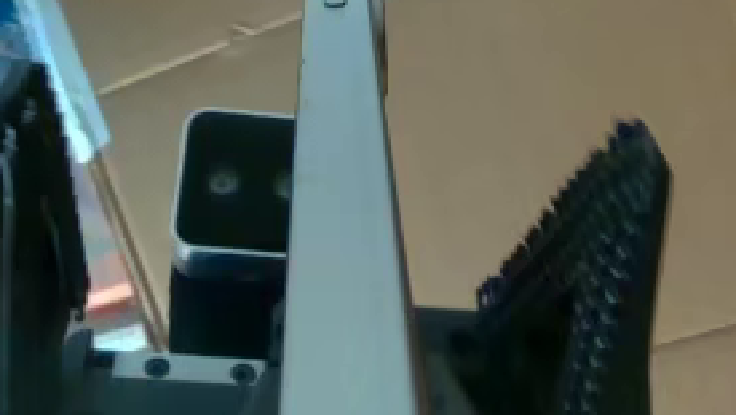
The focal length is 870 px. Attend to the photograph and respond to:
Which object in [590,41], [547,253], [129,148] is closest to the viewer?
[547,253]

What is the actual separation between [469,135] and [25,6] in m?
0.46

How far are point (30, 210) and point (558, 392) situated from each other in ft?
0.32

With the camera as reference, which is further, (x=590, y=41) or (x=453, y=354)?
(x=590, y=41)

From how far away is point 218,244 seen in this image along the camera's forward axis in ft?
0.72

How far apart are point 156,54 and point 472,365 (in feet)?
2.27

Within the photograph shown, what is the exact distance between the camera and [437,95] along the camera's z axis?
2.585ft

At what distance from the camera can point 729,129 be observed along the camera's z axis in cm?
75.4

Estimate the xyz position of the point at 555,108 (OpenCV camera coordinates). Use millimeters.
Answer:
(165, -89, 774)

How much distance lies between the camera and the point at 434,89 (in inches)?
31.01

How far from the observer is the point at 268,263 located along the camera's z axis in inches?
8.75

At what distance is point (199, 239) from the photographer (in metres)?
0.22

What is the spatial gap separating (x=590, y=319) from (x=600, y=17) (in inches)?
25.97

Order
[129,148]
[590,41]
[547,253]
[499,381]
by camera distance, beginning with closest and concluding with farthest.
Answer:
[547,253], [499,381], [590,41], [129,148]

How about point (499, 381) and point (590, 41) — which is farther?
point (590, 41)

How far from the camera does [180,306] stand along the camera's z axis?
23.3 cm

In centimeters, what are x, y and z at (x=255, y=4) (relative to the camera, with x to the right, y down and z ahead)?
(-10.6, -19.2, 80.1)

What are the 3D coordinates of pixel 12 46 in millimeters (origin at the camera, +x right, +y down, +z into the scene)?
(-359, -162, 849)

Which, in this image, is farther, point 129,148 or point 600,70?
point 129,148

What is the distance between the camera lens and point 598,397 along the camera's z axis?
0.466 ft

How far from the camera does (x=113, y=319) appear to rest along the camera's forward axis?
878 mm

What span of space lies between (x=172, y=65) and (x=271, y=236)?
0.64 metres

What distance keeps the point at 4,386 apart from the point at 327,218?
82 mm
